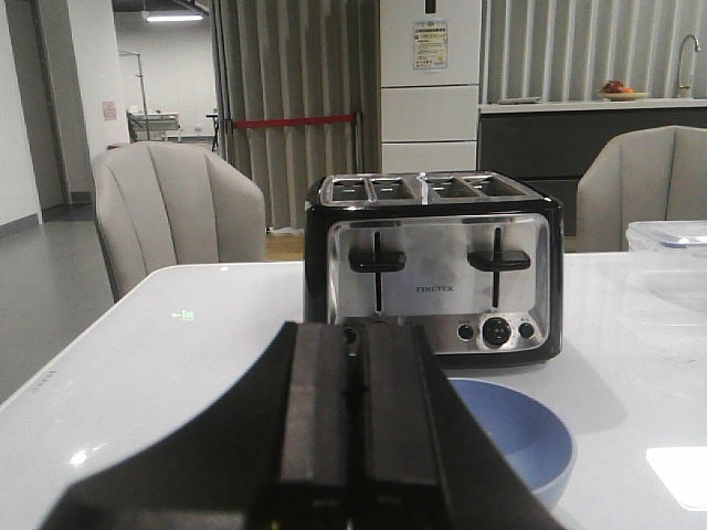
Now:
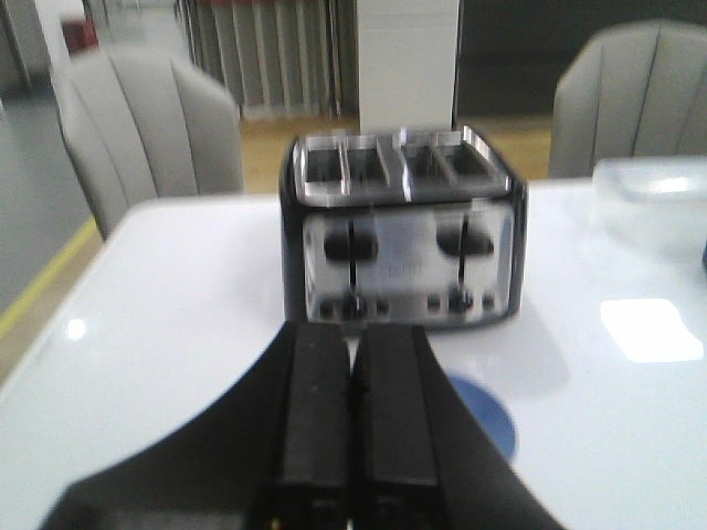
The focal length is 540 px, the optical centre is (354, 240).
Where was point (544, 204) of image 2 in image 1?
[578, 268]
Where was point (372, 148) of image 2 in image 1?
[398, 180]
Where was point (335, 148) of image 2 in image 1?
[360, 180]
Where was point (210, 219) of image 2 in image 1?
[231, 276]
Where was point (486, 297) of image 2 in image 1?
[524, 325]
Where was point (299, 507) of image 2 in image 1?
on the gripper
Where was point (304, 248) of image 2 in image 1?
[328, 262]
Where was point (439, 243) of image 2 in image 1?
[470, 258]
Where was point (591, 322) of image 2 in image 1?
[644, 364]
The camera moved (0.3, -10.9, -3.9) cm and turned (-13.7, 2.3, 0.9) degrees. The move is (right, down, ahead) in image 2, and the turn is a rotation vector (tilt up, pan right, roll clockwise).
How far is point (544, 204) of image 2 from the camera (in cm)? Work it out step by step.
In image 1: (578, 268)
Lens distortion: small
With the camera's turn undone = (578, 268) rotated by (13.7, -2.3, -0.9) degrees = (556, 135)
Parallax in y = 135 - 204 = -69 px
Pixels from centre = 135 - 240 = -105 px
Depth = (focal length * move down - pixels from centre * move ahead) / parallax = (540 * (-10.9) - (-105) * (-3.9)) / (-69) = (-5886 - 409.5) / (-69) = -6295.5 / (-69) = 91.2 cm
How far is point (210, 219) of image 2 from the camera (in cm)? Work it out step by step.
In image 1: (231, 276)
Lens distortion: small
With the camera's turn undone = (231, 276) rotated by (13.7, -2.3, -0.9) degrees = (206, 148)
Parallax in y = 148 - 219 = -71 px
Pixels from centre = 148 - 240 = -92 px
Depth = (focal length * move down - pixels from centre * move ahead) / parallax = (540 * (-10.9) - (-92) * (-3.9)) / (-71) = (-5886 - 358.8) / (-71) = -6244.8 / (-71) = 88.0 cm
